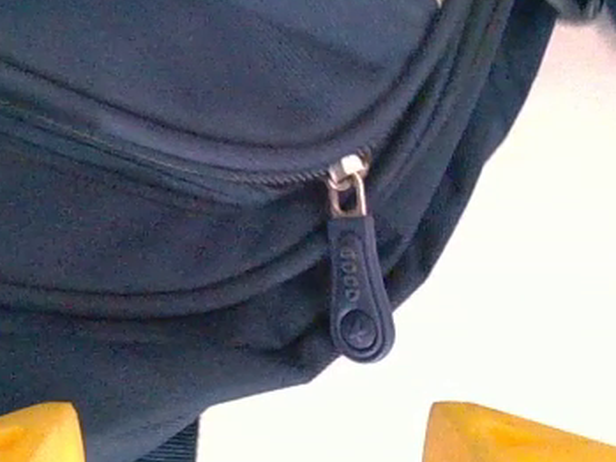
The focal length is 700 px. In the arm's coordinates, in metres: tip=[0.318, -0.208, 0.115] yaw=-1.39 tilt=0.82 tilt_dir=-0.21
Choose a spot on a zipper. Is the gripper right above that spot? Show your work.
Zipper: pixel (360, 323)
Spot straight below the gripper: (149, 422)
Error right in the image ≈ 0.036 m
Error up in the image ≈ 0.020 m
Image right, in the arm's axes = (cos(yaw), sin(yaw)) = (cos(-1.39), sin(-1.39)) = (0.180, -0.984)
Image up, in the arm's axes = (-sin(yaw), cos(yaw)) = (0.984, 0.180)
Move = error right × image right + error up × image up = 0.036 × (0.180, -0.984) + 0.020 × (0.984, 0.180) = (0.026, -0.032) m
Target = tip + move = (0.318, -0.208) + (0.026, -0.032) = (0.344, -0.240) m
Length of the move = √(0.026² + (-0.032)²) = 0.041 m
Lined up (within 0.02 m)? 0.041 ≥ 0.02, so no
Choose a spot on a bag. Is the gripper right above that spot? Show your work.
Bag: pixel (43, 36)
Spot straight below the gripper: (149, 422)
Error right in the image ≈ -0.031 m
Error up in the image ≈ 0.063 m
Image right, in the arm's axes = (cos(yaw), sin(yaw)) = (cos(-1.39), sin(-1.39)) = (0.180, -0.984)
Image up, in the arm's axes = (-sin(yaw), cos(yaw)) = (0.984, 0.180)
Move = error right × image right + error up × image up = -0.031 × (0.180, -0.984) + 0.063 × (0.984, 0.180) = (0.056, 0.042) m
Target = tip + move = (0.318, -0.208) + (0.056, 0.042) = (0.374, -0.166) m
Length of the move = √(0.056² + 0.042²) = 0.070 m
Lined up (within 0.02 m)? 0.070 ≥ 0.02, so no
